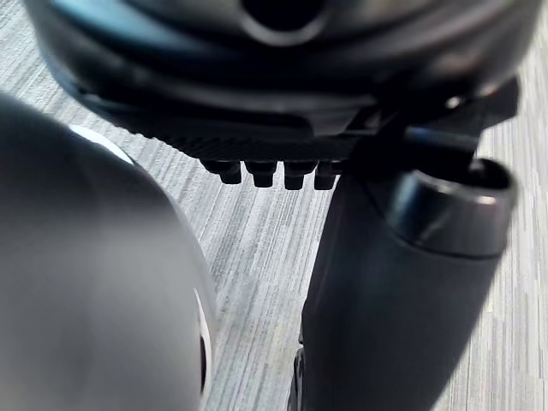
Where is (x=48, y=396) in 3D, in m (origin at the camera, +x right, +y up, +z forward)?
(-0.090, -0.068, 0.094)

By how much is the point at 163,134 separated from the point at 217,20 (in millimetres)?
24

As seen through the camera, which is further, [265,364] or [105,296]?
[265,364]

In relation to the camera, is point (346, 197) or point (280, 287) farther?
point (280, 287)

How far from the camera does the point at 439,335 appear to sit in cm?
4.7

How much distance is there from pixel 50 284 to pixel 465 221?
0.14 metres

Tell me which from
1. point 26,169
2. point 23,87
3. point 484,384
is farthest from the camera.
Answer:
point 484,384

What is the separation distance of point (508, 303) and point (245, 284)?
85.5 cm

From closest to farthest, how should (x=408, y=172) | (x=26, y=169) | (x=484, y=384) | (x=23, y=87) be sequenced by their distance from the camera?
(x=408, y=172) → (x=26, y=169) → (x=23, y=87) → (x=484, y=384)

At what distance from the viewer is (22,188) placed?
10.6 cm

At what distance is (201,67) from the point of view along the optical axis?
4.0 centimetres

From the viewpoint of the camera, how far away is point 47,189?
4.57 inches

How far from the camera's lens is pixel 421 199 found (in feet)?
0.14

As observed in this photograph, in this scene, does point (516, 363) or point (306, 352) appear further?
point (516, 363)

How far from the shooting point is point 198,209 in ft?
1.81

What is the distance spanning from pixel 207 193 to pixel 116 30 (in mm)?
550

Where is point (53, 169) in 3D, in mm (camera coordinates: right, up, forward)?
(-112, 24, 123)

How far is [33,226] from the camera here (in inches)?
4.16

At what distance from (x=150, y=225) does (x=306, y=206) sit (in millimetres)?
522

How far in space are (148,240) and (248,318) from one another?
0.44m

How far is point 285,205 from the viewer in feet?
2.13

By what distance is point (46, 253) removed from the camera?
0.354ft

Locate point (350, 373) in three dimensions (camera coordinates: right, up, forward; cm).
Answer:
(1.3, -3.2, 5.2)
